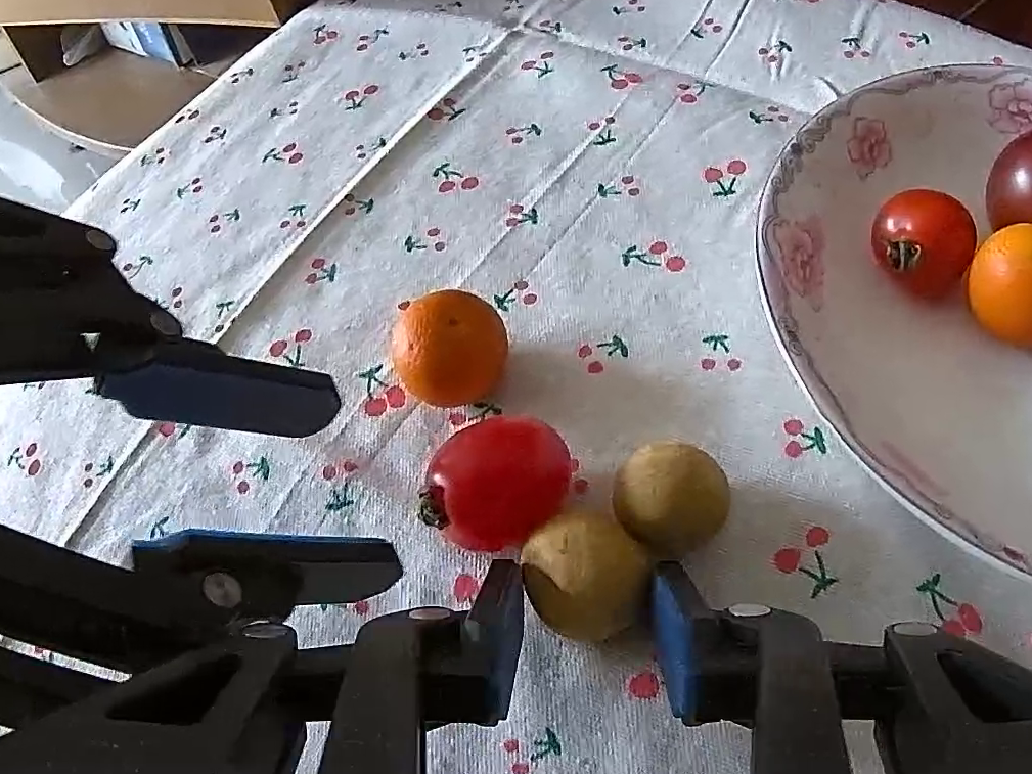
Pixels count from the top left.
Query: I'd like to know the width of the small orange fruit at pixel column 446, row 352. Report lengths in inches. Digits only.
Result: 1.2
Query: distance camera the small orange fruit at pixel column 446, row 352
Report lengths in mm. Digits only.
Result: 186
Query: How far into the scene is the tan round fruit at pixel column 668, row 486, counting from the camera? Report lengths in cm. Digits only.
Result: 16.2
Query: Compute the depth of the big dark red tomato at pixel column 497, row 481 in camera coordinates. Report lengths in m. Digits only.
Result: 0.163
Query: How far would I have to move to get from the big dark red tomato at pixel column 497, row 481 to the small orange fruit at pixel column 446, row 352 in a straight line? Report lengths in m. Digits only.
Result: 0.040
